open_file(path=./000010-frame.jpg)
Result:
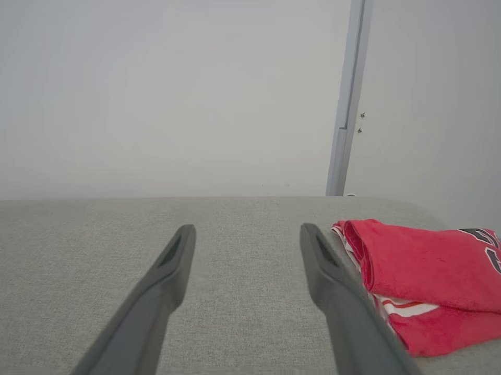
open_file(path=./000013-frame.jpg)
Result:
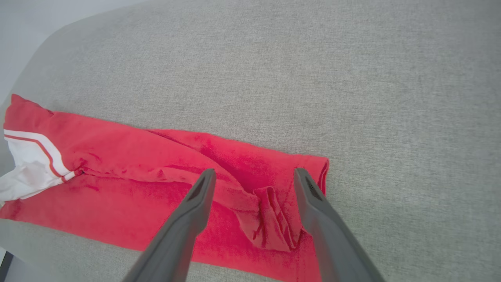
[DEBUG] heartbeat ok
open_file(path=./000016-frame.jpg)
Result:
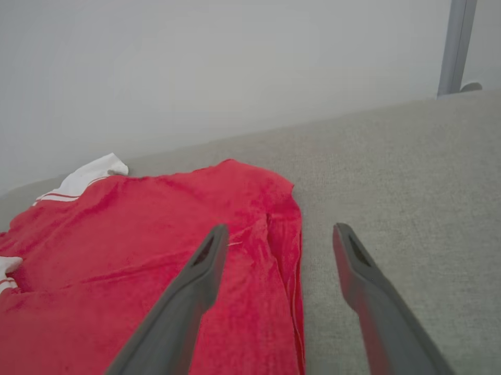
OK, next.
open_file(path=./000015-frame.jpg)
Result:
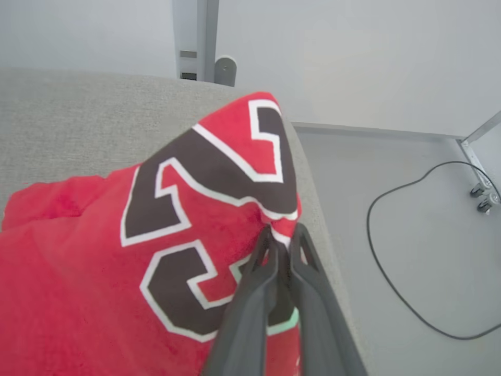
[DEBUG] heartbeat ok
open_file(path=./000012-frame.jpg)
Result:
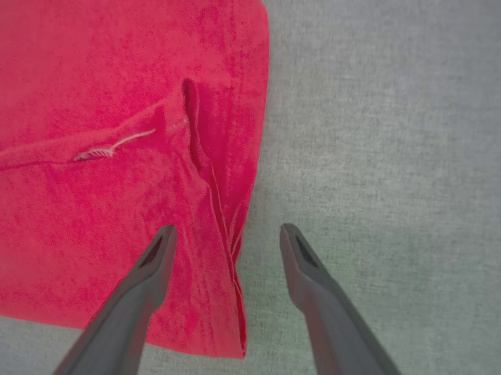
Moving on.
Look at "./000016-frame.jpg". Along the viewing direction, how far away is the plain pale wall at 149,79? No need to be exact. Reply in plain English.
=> The plain pale wall at 149,79 sits about 533 millimetres away.
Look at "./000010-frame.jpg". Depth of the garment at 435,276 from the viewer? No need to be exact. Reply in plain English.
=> Close to 255 millimetres.
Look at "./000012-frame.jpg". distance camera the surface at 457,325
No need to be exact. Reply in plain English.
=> Approximately 120 millimetres.
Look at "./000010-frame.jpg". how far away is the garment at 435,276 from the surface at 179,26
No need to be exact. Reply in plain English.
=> That's roughly 599 millimetres.
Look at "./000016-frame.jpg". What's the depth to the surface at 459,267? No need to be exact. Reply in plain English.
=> Depth: 159 millimetres.
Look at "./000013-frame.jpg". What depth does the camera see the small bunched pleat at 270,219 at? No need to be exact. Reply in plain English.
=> Depth: 147 millimetres.
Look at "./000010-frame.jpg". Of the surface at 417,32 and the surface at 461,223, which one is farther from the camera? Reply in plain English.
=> The surface at 461,223, I'd say.
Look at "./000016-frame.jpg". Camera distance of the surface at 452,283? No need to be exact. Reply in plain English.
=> Roughly 154 millimetres from the viewpoint.
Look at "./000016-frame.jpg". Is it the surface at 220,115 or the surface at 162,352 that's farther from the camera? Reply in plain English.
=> The farther one is the surface at 220,115.
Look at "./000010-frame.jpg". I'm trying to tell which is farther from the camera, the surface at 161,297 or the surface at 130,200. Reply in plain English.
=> The surface at 130,200, I'd say.
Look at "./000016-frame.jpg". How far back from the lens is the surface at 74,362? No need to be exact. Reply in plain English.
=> The depth is 201 millimetres.
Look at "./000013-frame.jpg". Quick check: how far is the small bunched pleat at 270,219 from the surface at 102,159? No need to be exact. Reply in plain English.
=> approx 189 millimetres
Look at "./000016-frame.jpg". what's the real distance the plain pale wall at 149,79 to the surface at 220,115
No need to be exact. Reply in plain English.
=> approx 154 millimetres
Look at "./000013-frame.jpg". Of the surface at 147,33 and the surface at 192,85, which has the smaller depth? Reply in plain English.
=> Going with the surface at 192,85.
